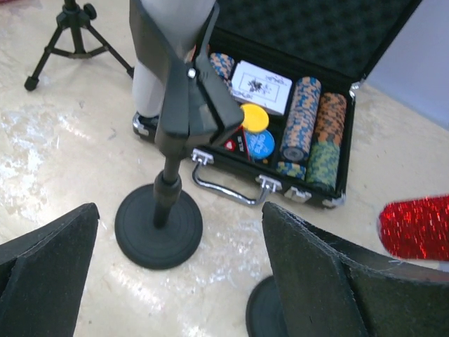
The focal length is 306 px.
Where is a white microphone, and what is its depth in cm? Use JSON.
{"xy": [148, 92], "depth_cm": 22.6}
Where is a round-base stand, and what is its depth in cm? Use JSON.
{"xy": [159, 224], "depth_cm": 36.0}
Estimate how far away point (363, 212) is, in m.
0.44
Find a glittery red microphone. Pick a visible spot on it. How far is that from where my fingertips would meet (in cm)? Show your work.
Where the fingertips would meet: at (177, 227), depth ≈ 14.8 cm
Glittery red microphone: at (428, 226), depth ≈ 16.8 cm
Forward = object depth - fingertip depth = 16.8 - 14.8 = 2.0 cm
Right of the fingertips ≈ 14.0 cm
Down from the fingertips ≈ 0.4 cm
Total distance = √(forward² + right² + down²) = √(2.0² + 14.0² + 0.4²) = 14.1 cm
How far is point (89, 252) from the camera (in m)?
0.14
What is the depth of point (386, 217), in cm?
19.8
